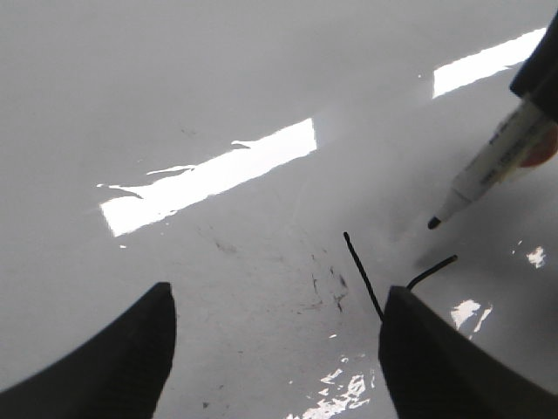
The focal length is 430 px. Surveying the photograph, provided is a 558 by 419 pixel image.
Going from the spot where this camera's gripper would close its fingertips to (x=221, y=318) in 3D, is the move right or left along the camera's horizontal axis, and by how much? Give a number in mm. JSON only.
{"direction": "left", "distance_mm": 27}

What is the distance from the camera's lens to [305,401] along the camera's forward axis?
0.650ft

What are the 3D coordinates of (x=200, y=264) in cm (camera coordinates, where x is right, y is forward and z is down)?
(-4.0, 21.5, 3.6)

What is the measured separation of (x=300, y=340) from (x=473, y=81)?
0.231m

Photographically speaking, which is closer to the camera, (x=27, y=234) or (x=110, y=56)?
(x=27, y=234)

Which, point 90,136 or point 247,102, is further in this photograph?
point 247,102

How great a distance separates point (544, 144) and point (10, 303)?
0.811 ft

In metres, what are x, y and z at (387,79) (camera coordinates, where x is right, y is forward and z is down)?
(0.075, 0.301, -0.078)

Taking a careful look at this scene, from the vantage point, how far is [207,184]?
23.5 centimetres

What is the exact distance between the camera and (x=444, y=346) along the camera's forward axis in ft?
0.275

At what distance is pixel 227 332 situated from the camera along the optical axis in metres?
0.204

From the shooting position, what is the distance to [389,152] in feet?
0.895

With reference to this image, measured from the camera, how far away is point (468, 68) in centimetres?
32.4

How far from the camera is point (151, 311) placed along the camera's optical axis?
95mm

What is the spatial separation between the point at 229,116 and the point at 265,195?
55 mm

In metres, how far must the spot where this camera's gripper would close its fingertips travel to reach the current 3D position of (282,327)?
0.100

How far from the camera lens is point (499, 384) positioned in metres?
0.072

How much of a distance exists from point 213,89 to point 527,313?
0.732 ft

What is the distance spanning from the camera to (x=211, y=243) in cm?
22.1

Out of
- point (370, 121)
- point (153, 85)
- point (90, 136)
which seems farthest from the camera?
point (370, 121)

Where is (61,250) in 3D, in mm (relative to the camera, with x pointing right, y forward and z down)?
(-103, 204, 27)

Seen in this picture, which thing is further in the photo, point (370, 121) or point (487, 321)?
point (370, 121)

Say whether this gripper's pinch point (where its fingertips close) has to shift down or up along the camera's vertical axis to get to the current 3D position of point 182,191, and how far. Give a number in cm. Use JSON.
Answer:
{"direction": "up", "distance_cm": 3.3}

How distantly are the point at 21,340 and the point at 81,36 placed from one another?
0.173m

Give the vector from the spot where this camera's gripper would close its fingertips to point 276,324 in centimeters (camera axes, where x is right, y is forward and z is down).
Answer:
(-0.1, 9.4, 3.1)

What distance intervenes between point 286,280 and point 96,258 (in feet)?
0.305

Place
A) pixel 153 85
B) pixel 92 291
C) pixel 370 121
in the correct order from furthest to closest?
pixel 370 121, pixel 153 85, pixel 92 291
